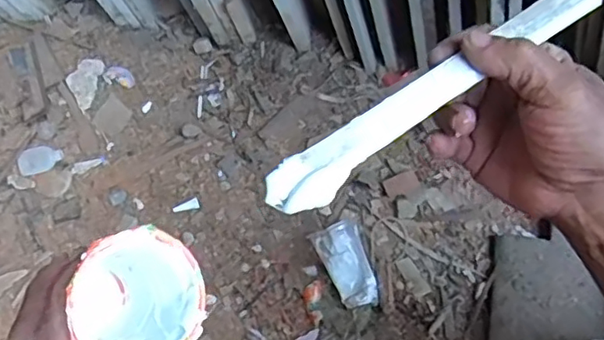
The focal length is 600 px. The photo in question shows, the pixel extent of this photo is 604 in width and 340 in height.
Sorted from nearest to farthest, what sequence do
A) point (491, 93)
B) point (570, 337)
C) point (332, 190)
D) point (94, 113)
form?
point (332, 190), point (491, 93), point (570, 337), point (94, 113)

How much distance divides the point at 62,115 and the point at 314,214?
1.212 feet

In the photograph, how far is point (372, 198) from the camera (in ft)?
2.566

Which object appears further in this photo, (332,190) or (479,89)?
(479,89)

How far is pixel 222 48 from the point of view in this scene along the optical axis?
83.9 cm

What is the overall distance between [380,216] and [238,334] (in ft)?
0.762

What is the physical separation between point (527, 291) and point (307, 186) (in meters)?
0.528

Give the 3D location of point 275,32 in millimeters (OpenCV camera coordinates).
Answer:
(-36, -186, 807)

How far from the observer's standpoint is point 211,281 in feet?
2.480

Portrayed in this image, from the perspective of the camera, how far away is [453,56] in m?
0.348

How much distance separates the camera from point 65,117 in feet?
2.630

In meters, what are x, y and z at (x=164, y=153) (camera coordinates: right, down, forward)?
(-0.186, -0.023, 0.797)

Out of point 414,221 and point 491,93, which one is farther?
point 414,221

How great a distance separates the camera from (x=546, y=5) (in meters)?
0.373

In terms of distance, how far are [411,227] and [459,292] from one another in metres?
0.097

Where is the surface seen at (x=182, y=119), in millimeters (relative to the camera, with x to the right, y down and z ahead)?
(-164, -69, 814)

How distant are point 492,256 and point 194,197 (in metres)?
0.385

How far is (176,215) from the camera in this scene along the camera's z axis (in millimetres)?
777

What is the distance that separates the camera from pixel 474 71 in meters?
0.344

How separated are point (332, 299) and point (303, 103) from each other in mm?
261

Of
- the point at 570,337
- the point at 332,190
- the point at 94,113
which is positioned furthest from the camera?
the point at 94,113

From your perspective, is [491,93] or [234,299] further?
[234,299]

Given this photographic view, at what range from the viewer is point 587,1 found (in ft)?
1.235
